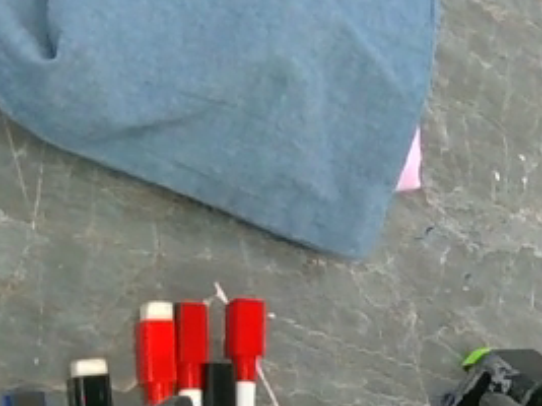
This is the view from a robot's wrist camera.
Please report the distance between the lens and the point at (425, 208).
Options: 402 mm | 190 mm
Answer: 402 mm
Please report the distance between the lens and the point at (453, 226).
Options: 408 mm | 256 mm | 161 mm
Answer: 408 mm
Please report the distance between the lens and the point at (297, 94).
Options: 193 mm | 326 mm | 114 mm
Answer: 326 mm
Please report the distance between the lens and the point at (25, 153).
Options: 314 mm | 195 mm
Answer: 314 mm
